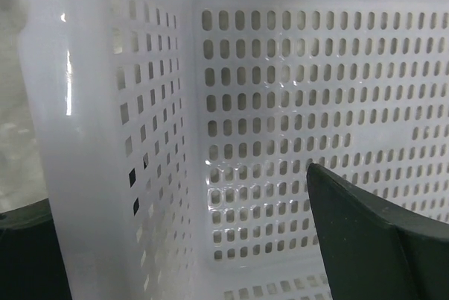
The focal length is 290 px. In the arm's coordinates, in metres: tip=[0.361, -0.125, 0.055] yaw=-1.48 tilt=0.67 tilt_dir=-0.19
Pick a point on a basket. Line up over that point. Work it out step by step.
Basket: at (190, 79)
Going straight down, the gripper lands at: (214, 145)
Error right in the image ≈ -0.015 m
Error up in the image ≈ 0.043 m
Image right, in the arm's axes = (cos(yaw), sin(yaw)) = (cos(-1.48), sin(-1.48)) = (0.091, -0.996)
Image up, in the arm's axes = (-sin(yaw), cos(yaw)) = (0.996, 0.091)
Move = error right · image right + error up · image up = -0.015 · (0.091, -0.996) + 0.043 · (0.996, 0.091) = (0.041, 0.019) m
Goal = tip + move = (0.361, -0.125) + (0.041, 0.019) = (0.402, -0.106) m
Distance to move = √(0.041² + 0.019²) = 0.045 m
Lined up before moving (within 0.02 m)? 0.045 ≥ 0.02, so no
